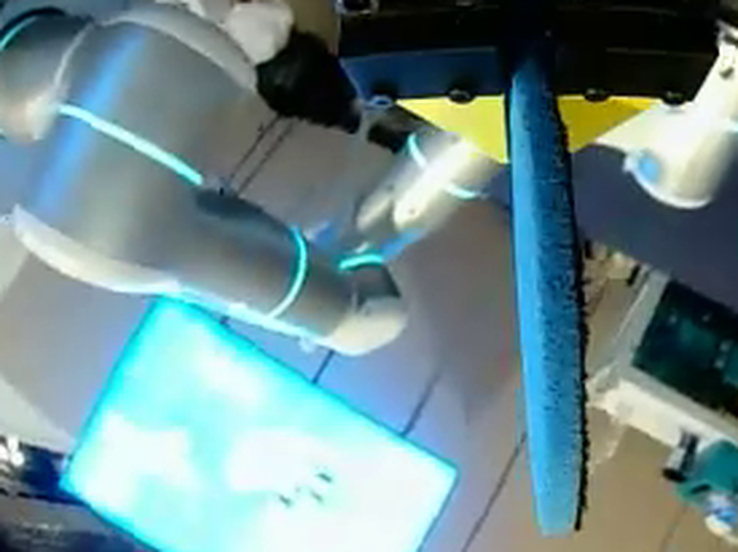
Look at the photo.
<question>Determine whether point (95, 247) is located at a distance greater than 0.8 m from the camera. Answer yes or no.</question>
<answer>no</answer>
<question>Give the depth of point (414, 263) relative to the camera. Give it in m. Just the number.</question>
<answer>2.3</answer>
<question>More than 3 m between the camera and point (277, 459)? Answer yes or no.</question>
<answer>no</answer>
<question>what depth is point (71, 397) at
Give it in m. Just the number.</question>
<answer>2.2</answer>
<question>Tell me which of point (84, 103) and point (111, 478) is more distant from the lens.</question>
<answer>point (111, 478)</answer>
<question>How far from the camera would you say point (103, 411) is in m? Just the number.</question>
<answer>1.4</answer>
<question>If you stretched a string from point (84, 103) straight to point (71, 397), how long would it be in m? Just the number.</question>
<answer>2.2</answer>
